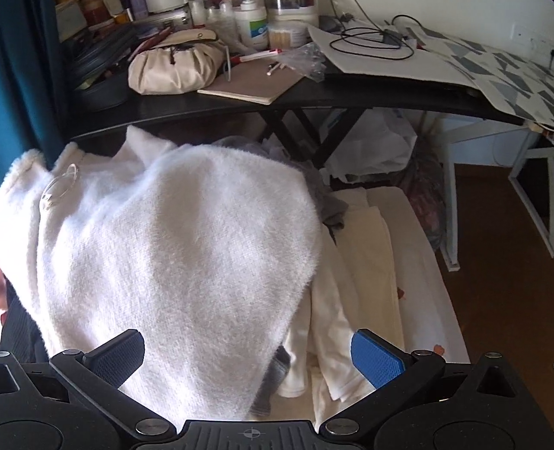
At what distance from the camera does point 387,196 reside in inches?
28.64

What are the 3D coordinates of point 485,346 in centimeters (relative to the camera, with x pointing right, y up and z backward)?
(80.1, -43.0, -98.3)

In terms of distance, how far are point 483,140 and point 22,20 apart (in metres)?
1.830

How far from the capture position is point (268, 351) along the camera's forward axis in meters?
0.370

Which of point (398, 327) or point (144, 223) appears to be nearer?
point (144, 223)

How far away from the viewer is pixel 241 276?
38.1cm

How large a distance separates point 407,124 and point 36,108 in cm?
106.0

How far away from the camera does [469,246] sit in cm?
126.3

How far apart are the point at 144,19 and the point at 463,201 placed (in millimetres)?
1530

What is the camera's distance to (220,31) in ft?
2.500

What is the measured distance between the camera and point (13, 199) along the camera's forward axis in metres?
0.454

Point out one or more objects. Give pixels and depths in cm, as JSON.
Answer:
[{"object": "black desk", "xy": [307, 97], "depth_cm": 60.9}, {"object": "bag", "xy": [177, 67], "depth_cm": 59.4}]

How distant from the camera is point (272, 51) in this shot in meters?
0.705

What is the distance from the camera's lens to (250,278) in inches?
15.00

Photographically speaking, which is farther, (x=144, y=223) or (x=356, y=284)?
(x=356, y=284)

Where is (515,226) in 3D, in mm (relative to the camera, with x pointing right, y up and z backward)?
(1232, 26, -1346)

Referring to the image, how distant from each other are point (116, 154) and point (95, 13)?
470 millimetres

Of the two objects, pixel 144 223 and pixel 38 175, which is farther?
pixel 38 175
